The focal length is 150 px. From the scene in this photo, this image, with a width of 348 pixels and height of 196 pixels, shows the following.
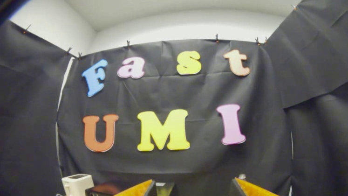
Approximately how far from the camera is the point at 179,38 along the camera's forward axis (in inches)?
51.11

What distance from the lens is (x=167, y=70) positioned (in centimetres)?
110.9

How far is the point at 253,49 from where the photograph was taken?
1125 millimetres

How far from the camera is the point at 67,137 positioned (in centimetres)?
92.6

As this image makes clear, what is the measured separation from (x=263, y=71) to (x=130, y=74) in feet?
3.402

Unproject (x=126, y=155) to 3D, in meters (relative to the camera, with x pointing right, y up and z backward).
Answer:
(-0.328, -0.417, -0.889)

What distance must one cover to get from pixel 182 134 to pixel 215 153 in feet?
0.799

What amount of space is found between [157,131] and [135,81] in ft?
1.522

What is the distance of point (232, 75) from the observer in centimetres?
103.0

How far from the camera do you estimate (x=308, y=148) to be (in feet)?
1.773

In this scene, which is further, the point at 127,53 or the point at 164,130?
the point at 127,53

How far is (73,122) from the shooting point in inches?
38.65

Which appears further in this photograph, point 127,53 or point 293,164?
point 127,53

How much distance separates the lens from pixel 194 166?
799mm

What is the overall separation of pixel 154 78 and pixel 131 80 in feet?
0.605

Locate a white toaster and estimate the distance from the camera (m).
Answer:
(78, 186), 0.573 m

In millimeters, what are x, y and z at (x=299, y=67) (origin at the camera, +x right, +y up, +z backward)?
(772, 267, -679)

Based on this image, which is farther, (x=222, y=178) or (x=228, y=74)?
(x=228, y=74)
